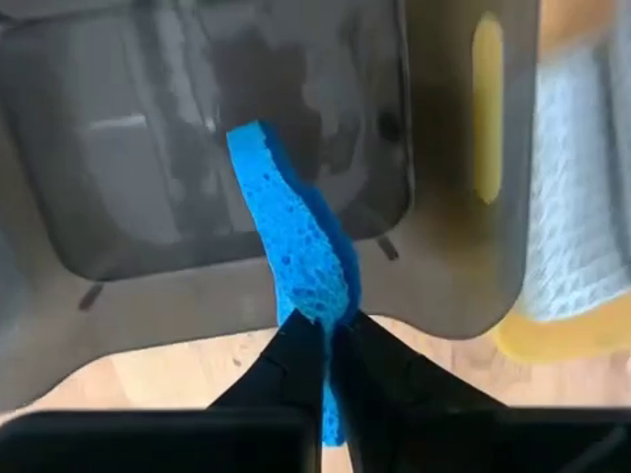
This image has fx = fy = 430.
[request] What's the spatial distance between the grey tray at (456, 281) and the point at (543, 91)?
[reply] about 0.069 meters
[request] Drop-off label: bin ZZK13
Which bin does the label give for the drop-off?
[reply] Bin ZZK13
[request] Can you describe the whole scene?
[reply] A dark gripper at the bottom of the view holds a bright blue, spongy strip over a grey plastic tray. The tray sits on a light wooden surface, with a pale textured item and something yellow off to the right.
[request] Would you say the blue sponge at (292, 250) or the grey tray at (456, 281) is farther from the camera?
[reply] the grey tray
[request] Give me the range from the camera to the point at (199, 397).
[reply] about 0.235 meters
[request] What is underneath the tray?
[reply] The tray is resting on a light wooden surface.
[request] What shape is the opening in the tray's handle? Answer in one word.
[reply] Oval
